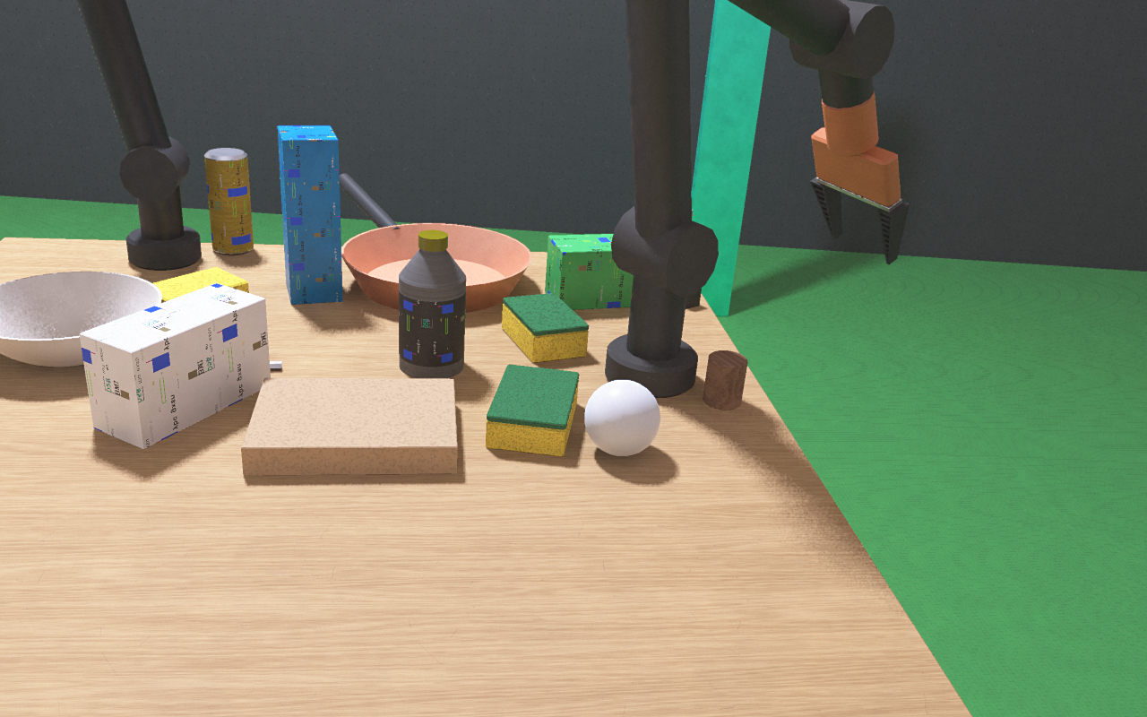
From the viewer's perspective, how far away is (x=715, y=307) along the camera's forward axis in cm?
366.1

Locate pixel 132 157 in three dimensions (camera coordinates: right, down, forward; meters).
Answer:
(-0.533, -0.243, 1.203)

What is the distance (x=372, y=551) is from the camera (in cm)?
76.8

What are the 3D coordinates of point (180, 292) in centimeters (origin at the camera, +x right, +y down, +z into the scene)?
(-44.3, -7.4, 112.4)

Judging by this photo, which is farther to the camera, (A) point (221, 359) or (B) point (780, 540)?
(A) point (221, 359)

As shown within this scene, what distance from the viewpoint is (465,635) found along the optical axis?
690 millimetres

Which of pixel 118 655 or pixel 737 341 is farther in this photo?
pixel 737 341

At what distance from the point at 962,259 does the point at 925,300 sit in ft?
2.194

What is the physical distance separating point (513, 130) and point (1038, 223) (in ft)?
7.764

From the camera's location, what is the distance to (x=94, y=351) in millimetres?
862

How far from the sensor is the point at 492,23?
4070 mm

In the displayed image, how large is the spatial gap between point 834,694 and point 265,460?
49.2 centimetres

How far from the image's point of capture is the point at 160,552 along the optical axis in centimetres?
74.9

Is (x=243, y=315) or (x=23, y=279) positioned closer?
(x=243, y=315)

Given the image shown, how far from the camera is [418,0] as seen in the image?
13.221 ft

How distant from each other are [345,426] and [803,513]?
40.8 cm

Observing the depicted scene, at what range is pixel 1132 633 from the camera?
85.82 inches
